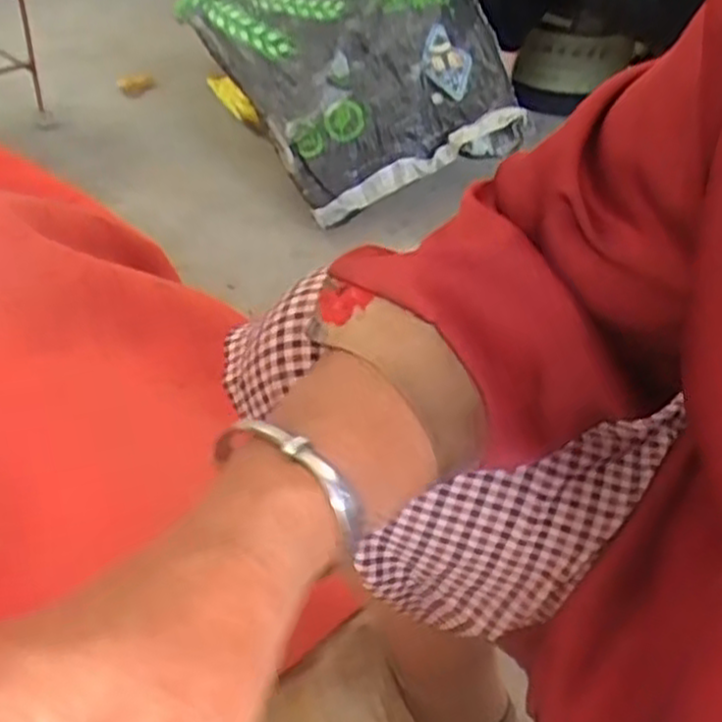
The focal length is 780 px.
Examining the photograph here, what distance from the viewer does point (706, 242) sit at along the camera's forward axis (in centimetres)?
24.3

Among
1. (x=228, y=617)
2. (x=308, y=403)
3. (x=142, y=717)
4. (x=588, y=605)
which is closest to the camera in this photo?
(x=142, y=717)

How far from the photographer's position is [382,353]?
26.6 centimetres

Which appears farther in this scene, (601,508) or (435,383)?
(601,508)

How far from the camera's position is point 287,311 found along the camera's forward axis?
0.363m

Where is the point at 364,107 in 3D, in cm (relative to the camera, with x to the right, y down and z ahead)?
(0.6, -40.4, 123.9)

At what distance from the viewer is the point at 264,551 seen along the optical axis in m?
0.206

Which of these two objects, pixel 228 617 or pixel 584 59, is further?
pixel 584 59

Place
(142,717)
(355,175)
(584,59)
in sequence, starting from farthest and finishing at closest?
(584,59), (355,175), (142,717)

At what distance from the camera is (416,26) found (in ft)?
4.054

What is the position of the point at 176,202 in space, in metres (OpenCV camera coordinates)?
(-0.277, -0.237, 1.167)

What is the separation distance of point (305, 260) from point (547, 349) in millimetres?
998

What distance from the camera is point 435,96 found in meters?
1.218

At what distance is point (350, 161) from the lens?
1236 mm

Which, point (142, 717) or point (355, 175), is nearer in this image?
point (142, 717)

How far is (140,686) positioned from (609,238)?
21.1 cm

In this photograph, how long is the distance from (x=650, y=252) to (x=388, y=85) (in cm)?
101.7

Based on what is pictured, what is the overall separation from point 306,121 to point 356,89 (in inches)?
3.75

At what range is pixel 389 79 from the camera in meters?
1.220

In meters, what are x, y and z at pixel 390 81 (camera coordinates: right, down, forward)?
(0.046, -0.439, 1.216)

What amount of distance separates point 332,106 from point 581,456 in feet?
3.301

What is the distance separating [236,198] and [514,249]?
3.242ft

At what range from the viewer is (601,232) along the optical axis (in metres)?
0.282
